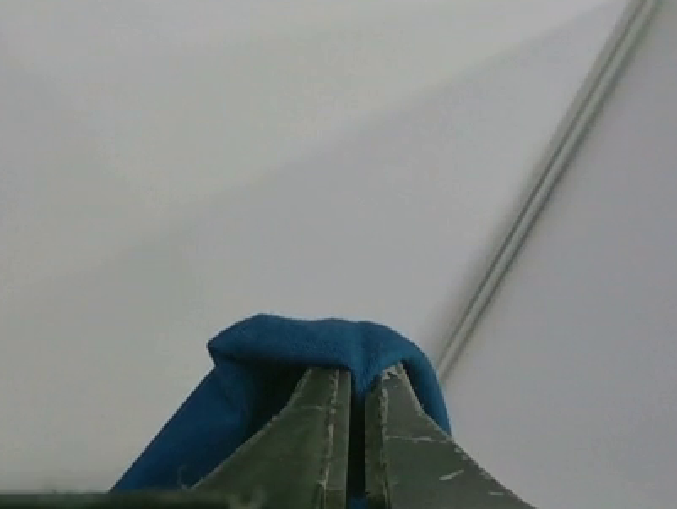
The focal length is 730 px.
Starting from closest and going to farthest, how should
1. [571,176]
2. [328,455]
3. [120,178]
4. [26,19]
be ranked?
1. [328,455]
2. [26,19]
3. [120,178]
4. [571,176]

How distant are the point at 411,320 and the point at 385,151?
0.315 meters

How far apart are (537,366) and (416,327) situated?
19.9 centimetres

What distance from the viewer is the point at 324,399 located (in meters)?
0.111

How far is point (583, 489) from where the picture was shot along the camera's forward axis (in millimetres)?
1029

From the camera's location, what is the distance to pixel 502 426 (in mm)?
1152

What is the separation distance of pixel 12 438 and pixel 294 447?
0.912 m

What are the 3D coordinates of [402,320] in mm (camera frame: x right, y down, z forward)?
(102, 104, 1148)

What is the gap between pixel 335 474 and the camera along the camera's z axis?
87mm

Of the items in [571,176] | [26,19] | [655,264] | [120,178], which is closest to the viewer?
[26,19]

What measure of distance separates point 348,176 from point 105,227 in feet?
1.017

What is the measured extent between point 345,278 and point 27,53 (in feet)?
1.679

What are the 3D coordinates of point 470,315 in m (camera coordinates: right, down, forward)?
(0.219, 0.101, 1.207)

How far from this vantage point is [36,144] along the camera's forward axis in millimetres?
731

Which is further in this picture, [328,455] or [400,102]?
[400,102]

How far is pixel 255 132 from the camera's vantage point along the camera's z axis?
84.7cm

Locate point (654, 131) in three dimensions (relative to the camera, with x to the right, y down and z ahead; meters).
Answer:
(0.451, -0.176, 1.031)

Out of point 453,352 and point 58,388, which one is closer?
point 58,388

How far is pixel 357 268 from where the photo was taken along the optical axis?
104.1 cm

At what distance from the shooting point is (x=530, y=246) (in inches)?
45.72

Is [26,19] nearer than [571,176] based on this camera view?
Yes

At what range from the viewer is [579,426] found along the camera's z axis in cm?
104.8

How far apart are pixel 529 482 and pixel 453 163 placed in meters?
0.500
